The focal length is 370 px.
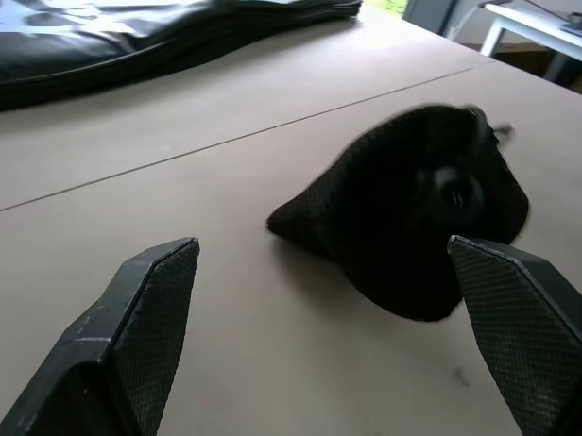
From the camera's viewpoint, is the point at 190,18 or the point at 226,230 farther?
the point at 190,18

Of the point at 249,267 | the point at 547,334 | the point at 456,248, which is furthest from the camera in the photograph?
the point at 249,267

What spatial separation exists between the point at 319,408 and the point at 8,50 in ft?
0.952

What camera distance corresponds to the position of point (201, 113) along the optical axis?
29.9 centimetres

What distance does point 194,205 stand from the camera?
0.218 meters

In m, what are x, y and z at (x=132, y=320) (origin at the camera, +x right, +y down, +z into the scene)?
(-0.027, 0.017, 0.062)

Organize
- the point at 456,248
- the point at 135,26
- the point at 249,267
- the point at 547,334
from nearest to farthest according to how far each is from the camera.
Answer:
the point at 547,334 < the point at 456,248 < the point at 249,267 < the point at 135,26

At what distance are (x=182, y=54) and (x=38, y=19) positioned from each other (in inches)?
4.39

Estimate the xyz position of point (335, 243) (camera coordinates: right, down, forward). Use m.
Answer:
(0.019, 0.011, 0.157)

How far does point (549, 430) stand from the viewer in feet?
0.210

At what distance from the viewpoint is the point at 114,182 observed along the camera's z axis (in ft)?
0.719

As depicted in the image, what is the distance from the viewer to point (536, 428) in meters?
0.067

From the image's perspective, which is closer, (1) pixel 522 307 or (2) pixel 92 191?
(1) pixel 522 307

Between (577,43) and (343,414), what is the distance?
150.1 centimetres

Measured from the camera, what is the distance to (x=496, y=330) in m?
0.081

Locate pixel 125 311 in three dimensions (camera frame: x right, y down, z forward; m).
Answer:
(-0.028, 0.016, 0.063)

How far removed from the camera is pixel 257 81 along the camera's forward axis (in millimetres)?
362

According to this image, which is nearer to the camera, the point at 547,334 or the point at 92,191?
the point at 547,334

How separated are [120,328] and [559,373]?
0.240 ft

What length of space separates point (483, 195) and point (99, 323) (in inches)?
5.00

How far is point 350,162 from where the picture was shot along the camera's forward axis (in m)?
0.148

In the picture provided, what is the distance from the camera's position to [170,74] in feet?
1.107

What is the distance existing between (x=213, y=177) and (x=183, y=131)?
58 mm
